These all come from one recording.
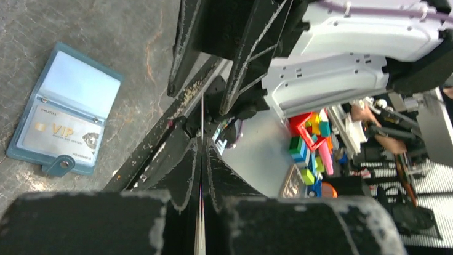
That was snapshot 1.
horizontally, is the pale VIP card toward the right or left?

left

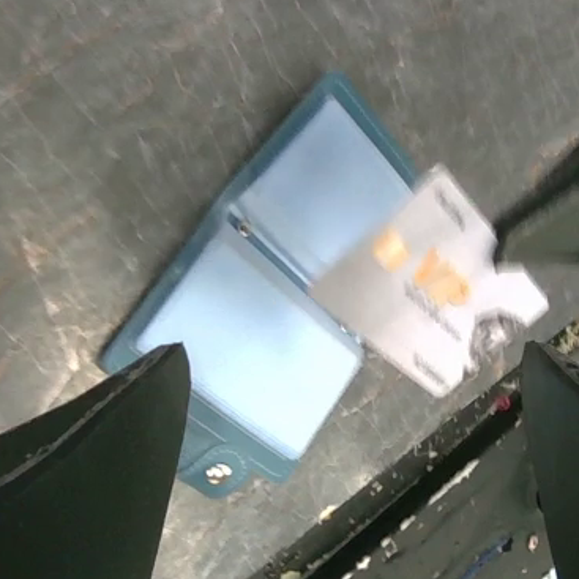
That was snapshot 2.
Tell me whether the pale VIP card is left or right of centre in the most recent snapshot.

right

